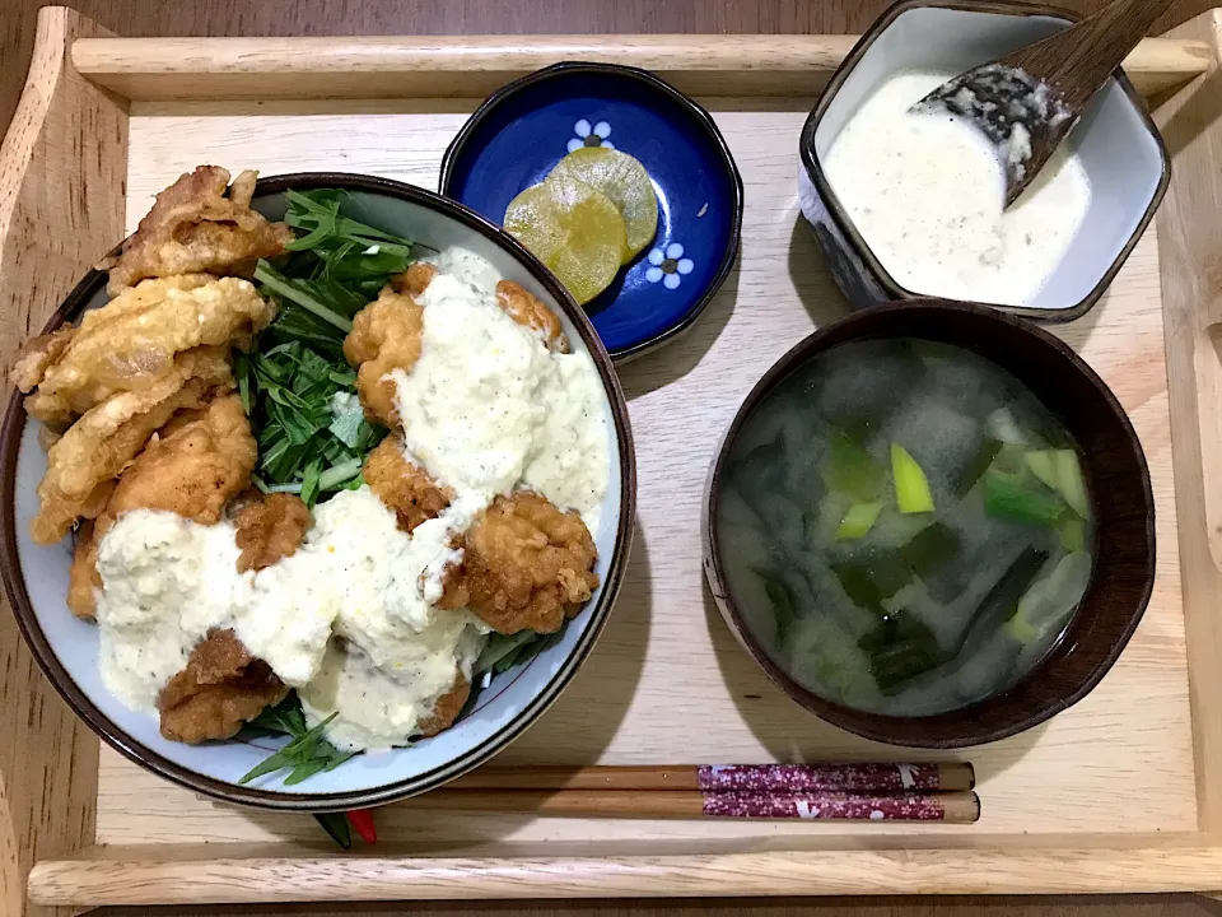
Prompt: Relative to the camera, is the yellow pickled radish slice seen at (570, 233) nearer than the breaded chicken crust seen at (136, 340)?
Response: No

Prompt: the blue dish with white flower pattern seen at (637, 131) vs the spot at (178, 710), which is further away
Response: The blue dish with white flower pattern seen at (637, 131)

Prompt: How far from the blue dish with white flower pattern seen at (637, 131) is the breaded chicken crust seen at (136, 340)?
Response: About 6.5 in

Prompt: Hey, which is nearer the camera, the spot at (182, 3) or the wooden chopstick seen at (705, 805)?
Response: The wooden chopstick seen at (705, 805)

Prompt: Determine whether the spot at (864, 778) or the spot at (481, 340) is closer to the camera.
Response: The spot at (481, 340)

Prompt: How far are the bowl with dark rim seen at (1108, 506) and the yellow pickled radish slice seen at (570, 233) from each other?
Response: About 6.6 in

